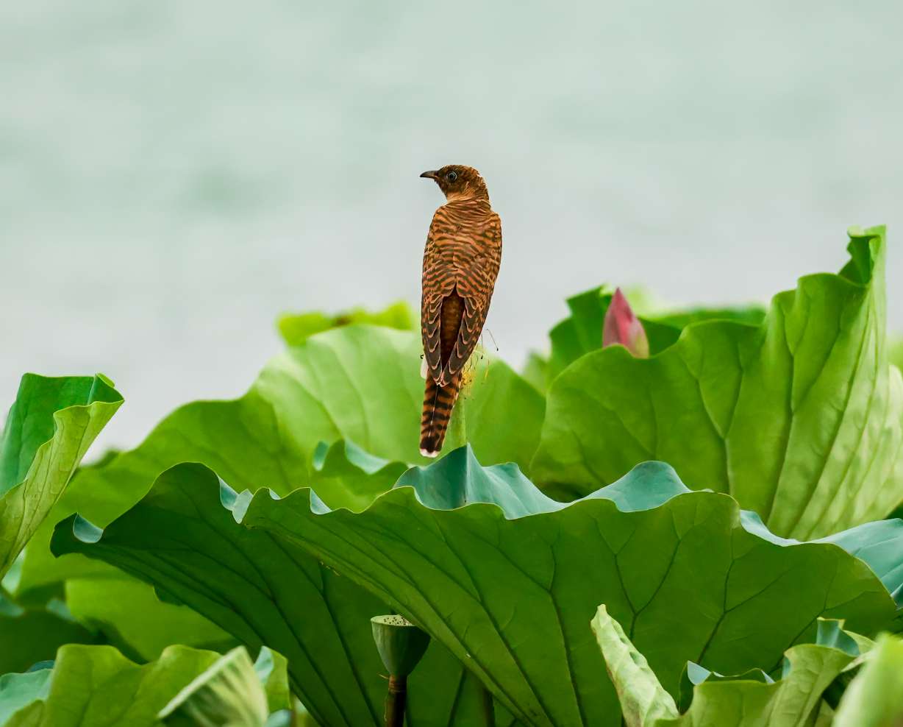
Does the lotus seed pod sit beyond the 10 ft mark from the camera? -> No
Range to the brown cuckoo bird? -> 4.7 ft
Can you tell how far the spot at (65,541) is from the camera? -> 5.5 ft
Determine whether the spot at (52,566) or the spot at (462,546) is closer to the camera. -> The spot at (462,546)
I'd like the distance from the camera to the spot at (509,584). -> 5.0 ft
